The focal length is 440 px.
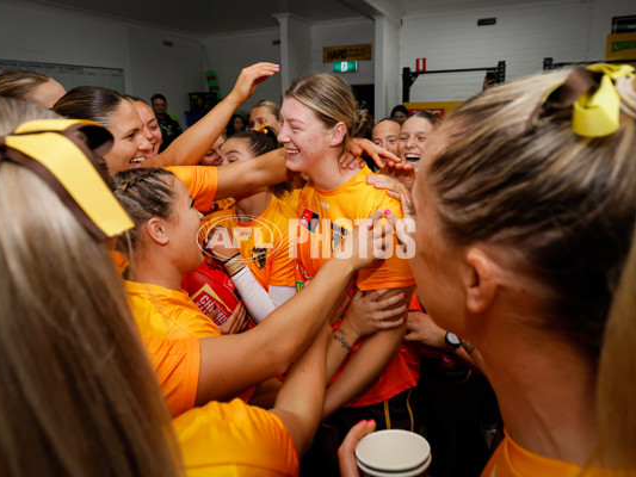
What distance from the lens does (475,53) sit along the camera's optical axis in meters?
9.62

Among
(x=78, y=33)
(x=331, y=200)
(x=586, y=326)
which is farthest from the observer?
(x=78, y=33)

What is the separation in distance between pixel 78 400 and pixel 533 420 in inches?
29.7

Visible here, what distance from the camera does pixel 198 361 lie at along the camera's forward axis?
3.82 ft

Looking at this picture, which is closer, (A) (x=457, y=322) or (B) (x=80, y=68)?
(A) (x=457, y=322)

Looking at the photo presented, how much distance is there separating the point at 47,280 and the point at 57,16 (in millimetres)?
10872

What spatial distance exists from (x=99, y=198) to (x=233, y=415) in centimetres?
62

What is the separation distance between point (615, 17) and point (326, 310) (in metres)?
10.1

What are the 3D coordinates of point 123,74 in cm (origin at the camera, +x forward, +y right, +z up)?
(1034, -465, 392)

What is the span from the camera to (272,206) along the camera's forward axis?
8.63 feet

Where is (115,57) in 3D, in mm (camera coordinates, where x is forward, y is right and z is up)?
(10119, -4743, 4224)

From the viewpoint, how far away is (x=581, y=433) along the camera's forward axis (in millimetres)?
753

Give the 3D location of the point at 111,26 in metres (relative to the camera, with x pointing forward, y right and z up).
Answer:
(10.03, -4.79, 4.91)

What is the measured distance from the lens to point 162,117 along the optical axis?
9075 millimetres

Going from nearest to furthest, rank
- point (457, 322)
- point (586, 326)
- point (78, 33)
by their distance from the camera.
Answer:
1. point (586, 326)
2. point (457, 322)
3. point (78, 33)

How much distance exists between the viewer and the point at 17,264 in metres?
0.49

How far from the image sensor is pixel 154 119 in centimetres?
291

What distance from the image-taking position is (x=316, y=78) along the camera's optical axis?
2.25 m

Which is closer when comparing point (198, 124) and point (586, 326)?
point (586, 326)

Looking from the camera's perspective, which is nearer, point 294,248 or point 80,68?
point 294,248

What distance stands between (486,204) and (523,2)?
33.9 feet

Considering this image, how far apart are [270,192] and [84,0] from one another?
8.43 meters

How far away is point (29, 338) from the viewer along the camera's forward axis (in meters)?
0.50
